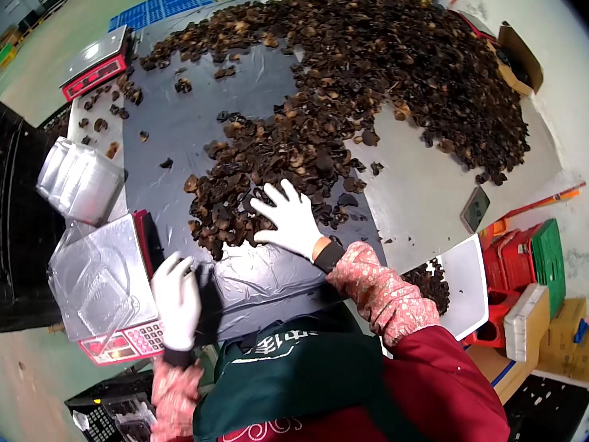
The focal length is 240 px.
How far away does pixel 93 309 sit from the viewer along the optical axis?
35.3cm

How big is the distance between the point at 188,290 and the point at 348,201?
384 mm

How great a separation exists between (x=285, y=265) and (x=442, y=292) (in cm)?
90.2

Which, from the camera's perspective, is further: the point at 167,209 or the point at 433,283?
the point at 433,283

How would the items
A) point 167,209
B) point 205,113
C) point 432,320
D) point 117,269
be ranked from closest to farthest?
1. point 432,320
2. point 117,269
3. point 167,209
4. point 205,113

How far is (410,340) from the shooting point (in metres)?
0.28

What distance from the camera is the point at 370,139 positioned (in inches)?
23.40

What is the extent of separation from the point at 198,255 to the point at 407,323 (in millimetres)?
435

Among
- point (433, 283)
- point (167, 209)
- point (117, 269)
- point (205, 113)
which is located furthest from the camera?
point (433, 283)

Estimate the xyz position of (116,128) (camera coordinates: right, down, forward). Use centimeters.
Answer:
(-52.5, -29.2, 55.0)

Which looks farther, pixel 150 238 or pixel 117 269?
pixel 150 238

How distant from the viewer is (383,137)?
0.62 m

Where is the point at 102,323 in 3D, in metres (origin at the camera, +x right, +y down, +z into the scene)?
(-0.392, 0.207, 0.351)

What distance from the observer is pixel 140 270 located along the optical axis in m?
0.39

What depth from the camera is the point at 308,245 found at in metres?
0.46

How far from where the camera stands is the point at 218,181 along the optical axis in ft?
1.71

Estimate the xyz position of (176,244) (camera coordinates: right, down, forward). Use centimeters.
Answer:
(-26.7, 5.2, 50.6)

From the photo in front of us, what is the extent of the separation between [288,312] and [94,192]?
0.53 m

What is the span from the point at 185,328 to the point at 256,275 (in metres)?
0.20

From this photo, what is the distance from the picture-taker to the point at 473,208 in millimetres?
1616

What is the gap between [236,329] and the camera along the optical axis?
484 mm

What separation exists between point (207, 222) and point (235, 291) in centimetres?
16.2

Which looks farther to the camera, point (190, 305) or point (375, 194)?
point (375, 194)
